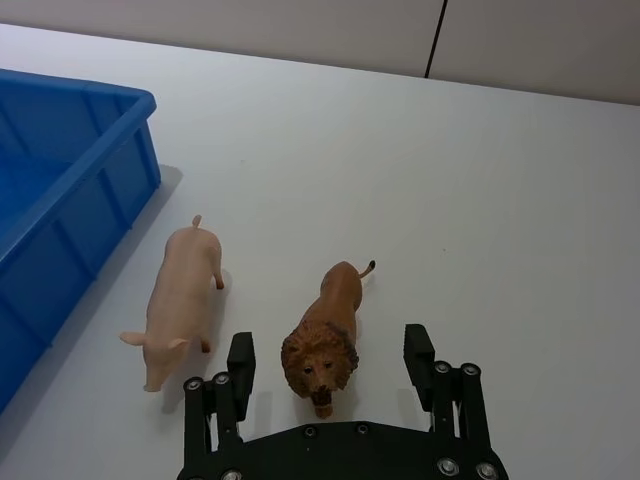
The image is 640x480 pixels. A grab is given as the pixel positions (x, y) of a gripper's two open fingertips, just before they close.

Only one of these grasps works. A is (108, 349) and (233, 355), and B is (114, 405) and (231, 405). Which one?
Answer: A

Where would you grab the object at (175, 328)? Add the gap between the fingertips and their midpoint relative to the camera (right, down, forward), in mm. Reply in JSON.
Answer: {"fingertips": [[142, 311], [231, 322]], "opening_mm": 51, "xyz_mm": [-74, 43, 221]}

